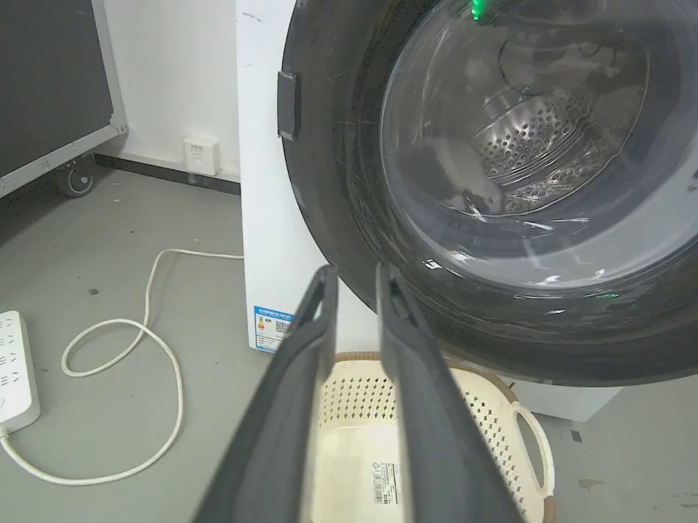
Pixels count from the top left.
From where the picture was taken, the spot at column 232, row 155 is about 41.7 inches away.
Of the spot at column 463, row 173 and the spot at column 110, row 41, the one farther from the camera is the spot at column 110, row 41.
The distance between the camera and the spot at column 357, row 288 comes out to 18.4 inches.
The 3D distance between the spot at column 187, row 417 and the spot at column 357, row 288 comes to 14.1 inches.
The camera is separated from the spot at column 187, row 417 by 22.5 inches.
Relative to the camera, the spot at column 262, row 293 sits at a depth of 22.0 inches.
